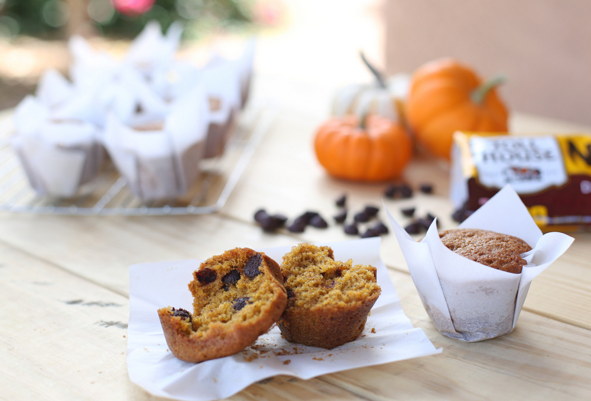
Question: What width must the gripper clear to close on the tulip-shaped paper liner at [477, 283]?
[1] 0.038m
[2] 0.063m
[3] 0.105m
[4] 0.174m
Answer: 3

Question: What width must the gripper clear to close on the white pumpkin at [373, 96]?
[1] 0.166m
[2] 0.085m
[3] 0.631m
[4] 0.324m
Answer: 2

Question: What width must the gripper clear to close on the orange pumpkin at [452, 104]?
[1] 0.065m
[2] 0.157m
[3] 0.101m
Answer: 3

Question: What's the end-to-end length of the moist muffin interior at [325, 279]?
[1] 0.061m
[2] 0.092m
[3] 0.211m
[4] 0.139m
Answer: 1

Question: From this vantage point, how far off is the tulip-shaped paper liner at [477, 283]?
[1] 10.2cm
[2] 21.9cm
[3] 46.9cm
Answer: 3

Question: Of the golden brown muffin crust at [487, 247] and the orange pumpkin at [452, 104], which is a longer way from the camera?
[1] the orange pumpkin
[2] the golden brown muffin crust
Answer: 1

